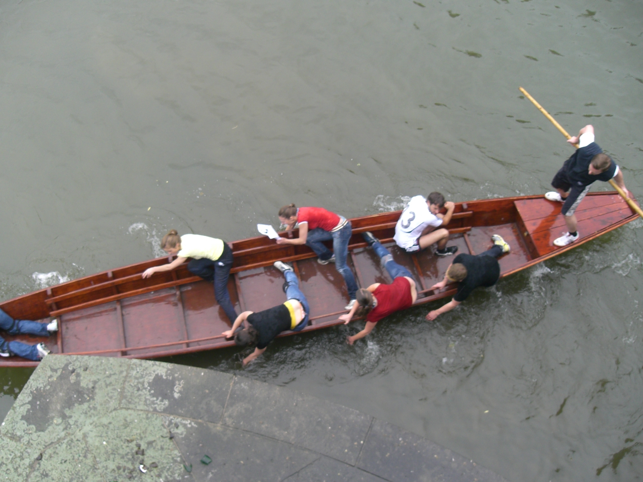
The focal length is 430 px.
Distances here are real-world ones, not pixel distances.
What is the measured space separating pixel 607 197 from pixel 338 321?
5.99 m

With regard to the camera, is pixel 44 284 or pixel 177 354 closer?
pixel 177 354

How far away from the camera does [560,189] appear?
27.5 ft

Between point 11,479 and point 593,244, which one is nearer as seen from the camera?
point 11,479

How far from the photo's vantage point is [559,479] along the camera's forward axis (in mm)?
6816

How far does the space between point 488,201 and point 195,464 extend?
6.57 m

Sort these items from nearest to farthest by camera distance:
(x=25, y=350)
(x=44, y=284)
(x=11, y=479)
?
(x=11, y=479), (x=25, y=350), (x=44, y=284)

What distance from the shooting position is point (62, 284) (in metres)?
7.22

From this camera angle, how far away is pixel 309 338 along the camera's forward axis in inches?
308

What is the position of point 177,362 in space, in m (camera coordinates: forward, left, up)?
(7.63, 2.54, -2.14)

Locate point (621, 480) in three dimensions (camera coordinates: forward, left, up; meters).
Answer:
(6.80, -4.71, -3.76)

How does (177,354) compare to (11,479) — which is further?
(177,354)

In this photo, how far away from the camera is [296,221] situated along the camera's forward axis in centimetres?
713

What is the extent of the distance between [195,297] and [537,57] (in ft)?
33.7

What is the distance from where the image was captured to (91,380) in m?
6.00

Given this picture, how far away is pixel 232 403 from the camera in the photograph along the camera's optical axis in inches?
233

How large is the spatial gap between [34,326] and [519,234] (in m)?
8.79

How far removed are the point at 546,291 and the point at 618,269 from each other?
1.63m

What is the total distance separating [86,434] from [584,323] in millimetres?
8387

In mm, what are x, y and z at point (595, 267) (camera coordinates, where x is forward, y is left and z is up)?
(8664, -5459, -523)

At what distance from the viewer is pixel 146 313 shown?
7.43 m

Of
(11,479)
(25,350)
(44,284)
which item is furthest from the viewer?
(44,284)

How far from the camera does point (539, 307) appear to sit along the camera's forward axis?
27.0ft
